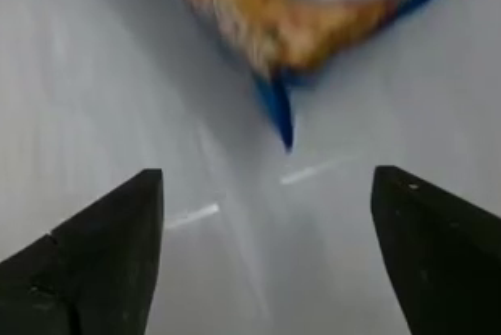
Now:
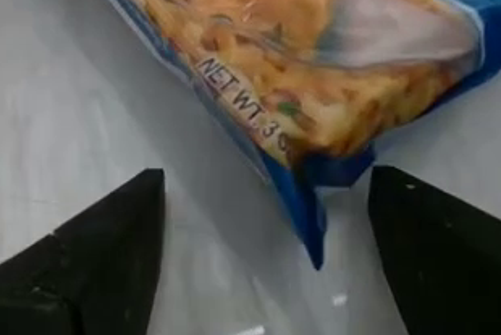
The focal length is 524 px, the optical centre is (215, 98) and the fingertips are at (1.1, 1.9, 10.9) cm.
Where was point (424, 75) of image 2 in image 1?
[371, 7]
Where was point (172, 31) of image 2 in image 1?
out of view
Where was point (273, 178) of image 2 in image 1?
[258, 88]
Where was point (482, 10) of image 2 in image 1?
out of view
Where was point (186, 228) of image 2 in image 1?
[181, 121]
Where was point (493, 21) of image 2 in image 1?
out of view
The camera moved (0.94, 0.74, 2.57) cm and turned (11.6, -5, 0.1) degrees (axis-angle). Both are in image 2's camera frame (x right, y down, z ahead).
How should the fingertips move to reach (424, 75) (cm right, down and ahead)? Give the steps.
In image 1: (371, 7)
Lens distortion: small
Without the rotation = (371, 7) rotated by (-11.6, 5, -0.1) degrees = (420, 113)
Disparity in y = 113 - 75 = 38 px
Pixels from centre = 113 - 98 = 15 px
Depth = (focal length × move down - pixels from centre × move ahead) / disparity = (524 × 0.74 - 15 × 2.57) / 38 = (387.76 - 38.55) / 38 = 349.21 / 38 = 9.2 cm
Right of the camera = (x - centre x) × depth / focal length = (424 - 215) × 9.2 / 524 = 3.7 cm
Down from the camera = (y - centre y) × depth / focal length = (75 - 98) × 9.2 / 524 = -0.4 cm
Offset = (right, down, depth) - fingertips = (3.7, -0.4, 9.2) - (1.1, 1.9, 10.9) = (2.6, -2.3, -1.7) cm
Is that point where the fingertips would close? no
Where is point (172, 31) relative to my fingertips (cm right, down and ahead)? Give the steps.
In image 1: out of view, so can't triangulate
Depth ≈ 9.0 cm
Right of the camera = (x - centre x) × depth / focal length = (172 - 215) × 9.0 / 524 = -0.7 cm
Down from the camera = (y - centre y) × depth / focal length = (31 - 98) × 9.0 / 524 = -1.2 cm
Offset = (right, down, depth) - fingertips = (-0.7, -1.2, 9.0) - (1.1, 1.9, 10.9) = (-1.8, -3.1, -1.9) cm
Is that point where the fingertips would close? no
